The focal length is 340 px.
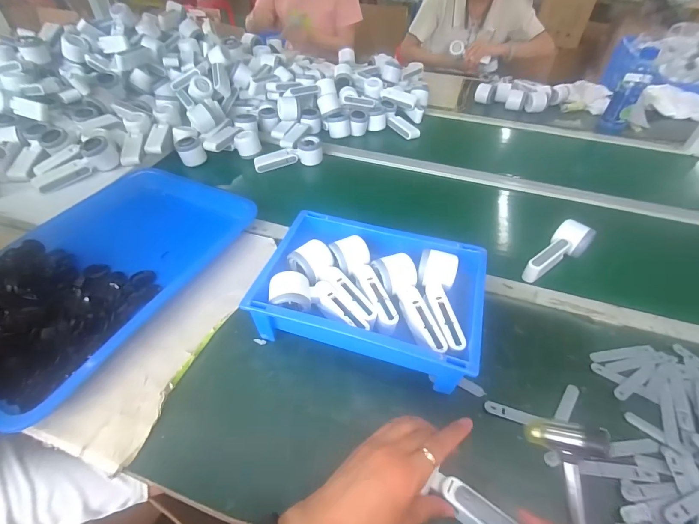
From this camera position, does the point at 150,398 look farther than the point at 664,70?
No

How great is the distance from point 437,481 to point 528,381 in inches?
8.03

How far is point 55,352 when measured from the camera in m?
0.482

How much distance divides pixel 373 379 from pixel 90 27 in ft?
3.993

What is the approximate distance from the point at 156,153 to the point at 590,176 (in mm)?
1325

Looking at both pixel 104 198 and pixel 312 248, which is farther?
pixel 104 198

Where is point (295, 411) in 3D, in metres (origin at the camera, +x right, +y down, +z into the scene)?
(-0.071, 0.195, 0.446)

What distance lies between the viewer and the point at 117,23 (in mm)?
975

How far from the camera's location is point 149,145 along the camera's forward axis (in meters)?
0.789

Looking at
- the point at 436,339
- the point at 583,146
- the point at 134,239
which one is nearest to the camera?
the point at 436,339

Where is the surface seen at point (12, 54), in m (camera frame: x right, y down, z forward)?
(-0.822, -0.506, 0.833)

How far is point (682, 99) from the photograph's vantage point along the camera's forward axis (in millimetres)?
1205

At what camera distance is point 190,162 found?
81.7 cm

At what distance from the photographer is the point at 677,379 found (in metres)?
0.470

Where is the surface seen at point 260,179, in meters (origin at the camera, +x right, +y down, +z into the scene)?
(-0.225, -0.208, 0.862)

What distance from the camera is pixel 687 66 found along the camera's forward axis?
1391mm

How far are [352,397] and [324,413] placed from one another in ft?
0.136

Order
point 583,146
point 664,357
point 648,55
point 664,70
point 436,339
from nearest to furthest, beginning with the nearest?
point 436,339 < point 664,357 < point 648,55 < point 583,146 < point 664,70

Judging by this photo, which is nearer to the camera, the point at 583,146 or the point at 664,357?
the point at 664,357

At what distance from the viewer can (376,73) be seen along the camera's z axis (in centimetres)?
111.5

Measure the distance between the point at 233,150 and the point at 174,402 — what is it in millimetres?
620

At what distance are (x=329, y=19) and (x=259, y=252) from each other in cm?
139.7

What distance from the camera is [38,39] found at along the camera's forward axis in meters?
0.864
